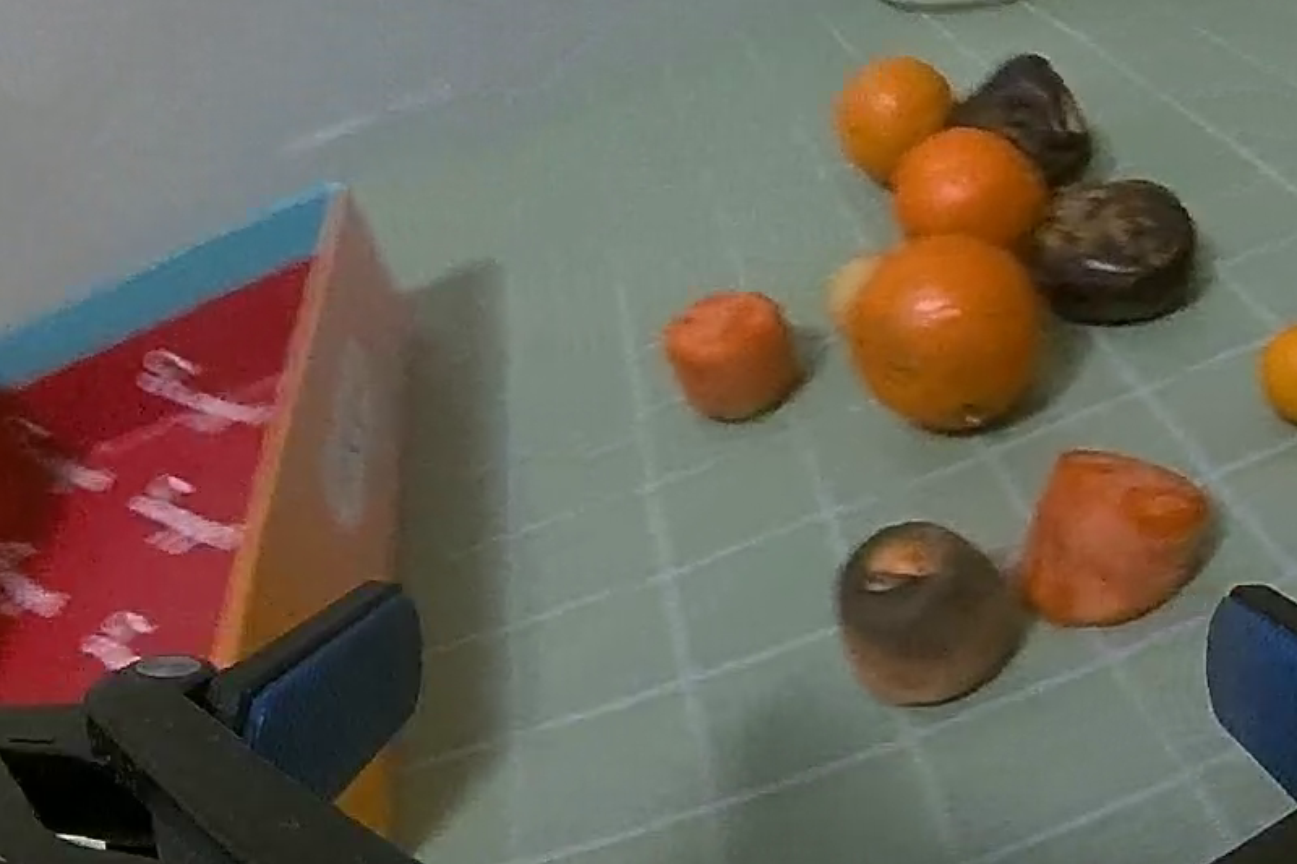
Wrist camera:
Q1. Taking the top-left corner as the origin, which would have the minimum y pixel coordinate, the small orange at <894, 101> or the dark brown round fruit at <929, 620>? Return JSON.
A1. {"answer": "the small orange"}

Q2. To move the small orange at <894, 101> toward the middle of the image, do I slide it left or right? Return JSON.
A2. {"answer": "left"}

